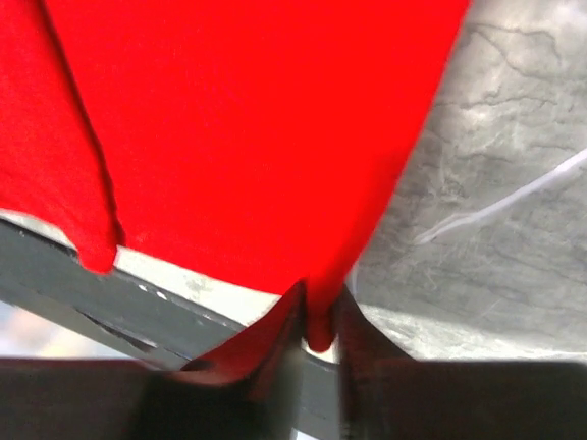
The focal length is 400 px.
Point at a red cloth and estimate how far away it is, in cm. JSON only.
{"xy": [257, 124], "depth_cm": 10.1}
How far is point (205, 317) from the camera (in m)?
0.211
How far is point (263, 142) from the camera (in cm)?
10.4
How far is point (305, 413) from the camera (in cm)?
25.6
